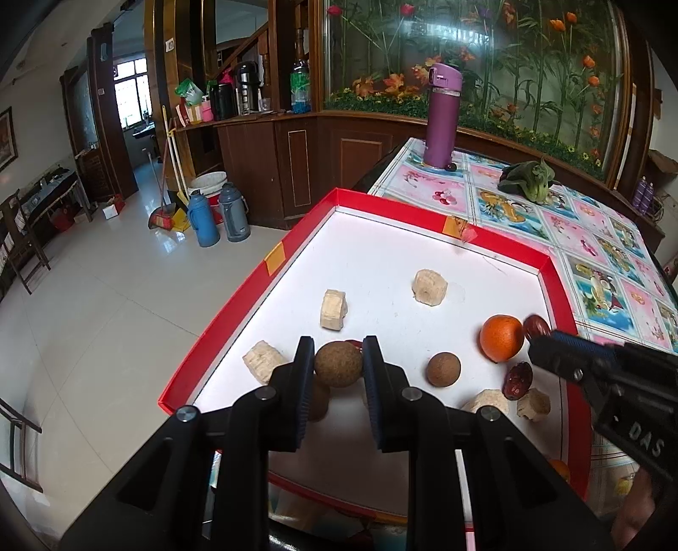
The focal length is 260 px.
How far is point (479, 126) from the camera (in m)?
0.984
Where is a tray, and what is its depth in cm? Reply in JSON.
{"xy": [554, 288], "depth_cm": 18.9}
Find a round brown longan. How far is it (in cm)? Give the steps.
Location: (338, 363)
Endpoints: (337, 340), (340, 388)
Apparent size = sqrt((340 - 337)^2 + (388 - 340)^2) = 48 px
Actual size ≈ 2.1 cm
Distance = focal length * actual size / apparent size = 260 * 2.1 / 48 = 11.4 cm
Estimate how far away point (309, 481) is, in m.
0.103
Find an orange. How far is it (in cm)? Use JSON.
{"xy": [501, 337], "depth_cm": 13.8}
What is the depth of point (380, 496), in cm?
9.7
